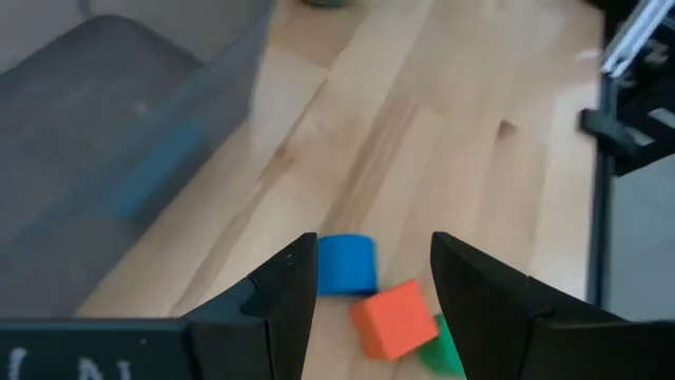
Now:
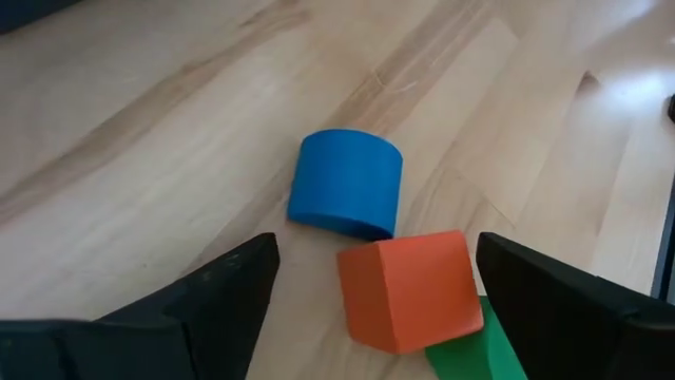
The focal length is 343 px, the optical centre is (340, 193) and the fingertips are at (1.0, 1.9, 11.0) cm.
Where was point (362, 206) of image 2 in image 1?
[354, 279]
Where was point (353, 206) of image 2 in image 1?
[350, 281]
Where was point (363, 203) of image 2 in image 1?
[354, 277]
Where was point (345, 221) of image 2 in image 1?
[347, 290]
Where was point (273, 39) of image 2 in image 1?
[277, 182]
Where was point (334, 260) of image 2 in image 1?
[347, 313]
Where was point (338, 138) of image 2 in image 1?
[329, 243]
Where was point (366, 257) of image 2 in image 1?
[362, 309]
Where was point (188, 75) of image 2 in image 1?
[233, 225]
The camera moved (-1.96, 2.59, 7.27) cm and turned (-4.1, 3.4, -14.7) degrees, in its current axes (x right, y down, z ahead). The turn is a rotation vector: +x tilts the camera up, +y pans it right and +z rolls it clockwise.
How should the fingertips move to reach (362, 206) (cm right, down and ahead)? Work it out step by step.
In image 1: (354, 279)
Lens distortion: small
With the camera's turn undone = (354, 279) rotated by (4.1, -3.4, 14.7) degrees = (315, 252)
Parallax in x = 315 − 362 = -47 px
Pixels from centre = 315 − 340 = -25 px
Depth = (focal length × move right − pixels from centre × move ahead) / parallax = (343 × (-1.96) − (-25) × 7.27) / (-47) = (-672.28 − (-181.75)) / (-47) = -490.53 / (-47) = 10.4 cm
Right of the camera = (x − centre x) × depth / focal length = (362 − 340) × 10.4 / 343 = 0.7 cm
Down from the camera = (y − centre y) × depth / focal length = (206 − 193) × 10.4 / 343 = 0.4 cm
Offset = (right, down, depth) − fingertips = (0.7, 0.4, 10.4) − (1.0, 1.9, 11.0) = (-0.3, -1.5, -0.6) cm
Would the fingertips close on that exact spot? maybe
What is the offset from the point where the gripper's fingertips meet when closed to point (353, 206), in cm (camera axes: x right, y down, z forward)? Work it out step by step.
In image 1: (350, 281)
Lens distortion: small
With the camera's turn undone = (350, 281) rotated by (4.1, -3.4, 14.7) degrees = (311, 253)
Parallax in y = 253 − 206 = 47 px
Pixels from centre = 253 − 193 = 60 px
Depth = (focal length × move down − pixels from centre × move ahead) / parallax = (343 × 2.59 − 60 × 7.27) / 47 = (888.37 − 436.2) / 47 = 452.17 / 47 = 9.6 cm
Right of the camera = (x − centre x) × depth / focal length = (353 − 340) × 9.6 / 343 = 0.4 cm
Down from the camera = (y − centre y) × depth / focal length = (206 − 193) × 9.6 / 343 = 0.4 cm
Offset = (right, down, depth) − fingertips = (0.4, 0.4, 9.6) − (1.0, 1.9, 11.0) = (-0.6, -1.5, -1.4) cm
Would the fingertips close on that exact spot? no
